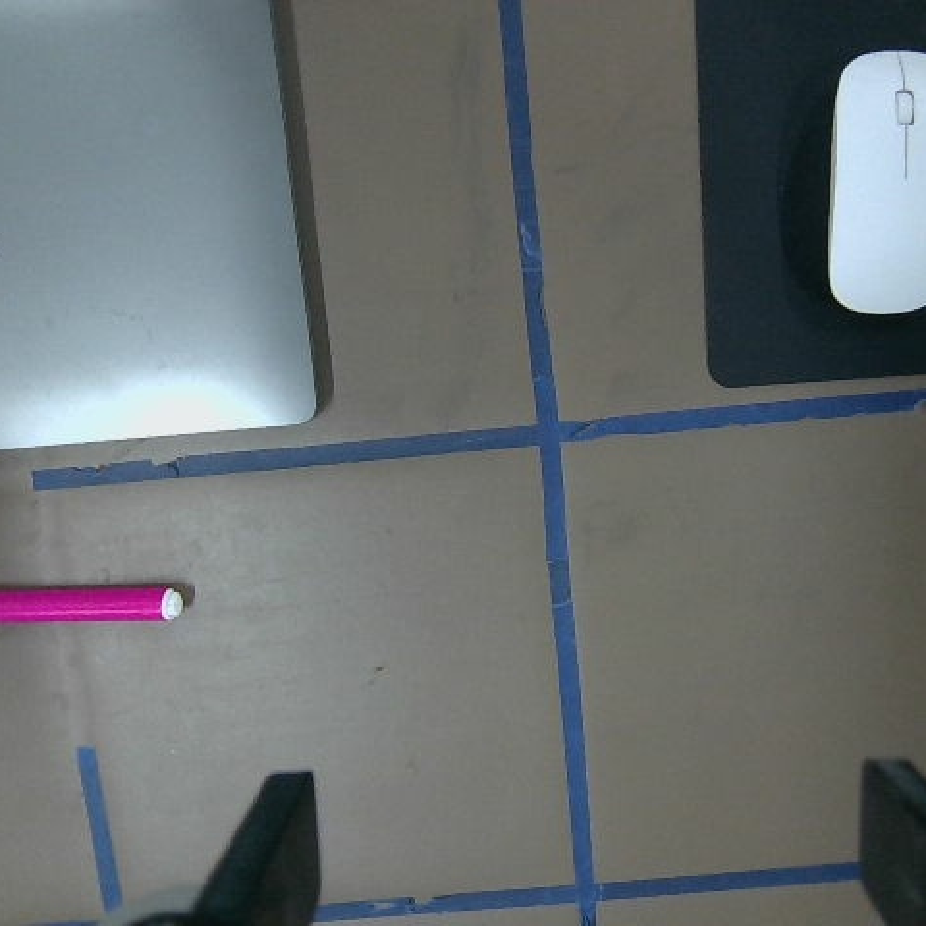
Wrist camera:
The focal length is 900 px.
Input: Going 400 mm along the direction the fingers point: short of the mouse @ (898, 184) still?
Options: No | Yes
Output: No
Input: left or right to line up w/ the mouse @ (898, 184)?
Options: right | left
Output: right
